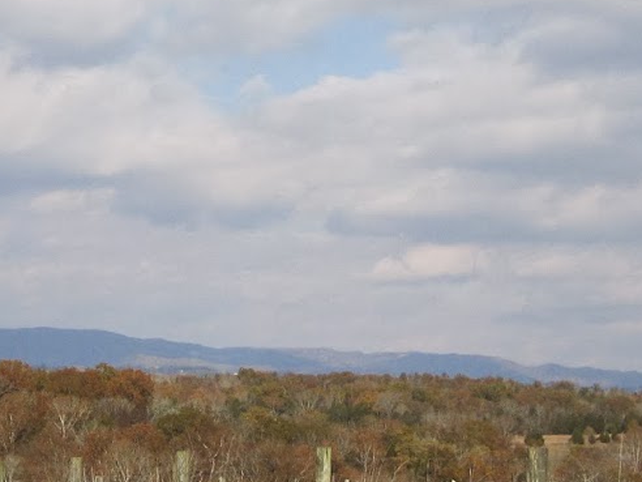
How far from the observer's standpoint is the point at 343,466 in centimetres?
6318

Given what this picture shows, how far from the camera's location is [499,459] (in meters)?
67.2

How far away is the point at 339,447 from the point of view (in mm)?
72297

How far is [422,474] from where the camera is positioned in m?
59.2

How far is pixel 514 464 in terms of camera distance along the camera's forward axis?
217 feet

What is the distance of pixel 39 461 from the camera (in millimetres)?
65235

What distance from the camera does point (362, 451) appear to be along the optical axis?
52281mm

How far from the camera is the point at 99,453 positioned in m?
66.8

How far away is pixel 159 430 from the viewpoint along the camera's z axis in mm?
76296
